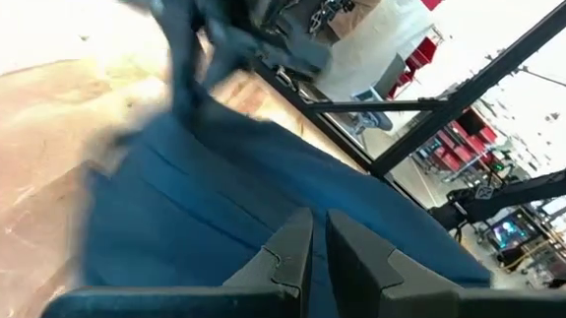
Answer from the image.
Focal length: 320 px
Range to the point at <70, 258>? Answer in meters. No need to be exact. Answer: 0.19 m
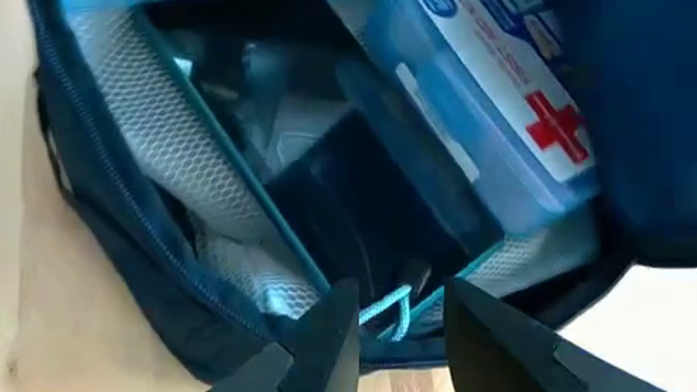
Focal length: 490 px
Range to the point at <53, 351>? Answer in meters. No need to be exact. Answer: 0.21 m
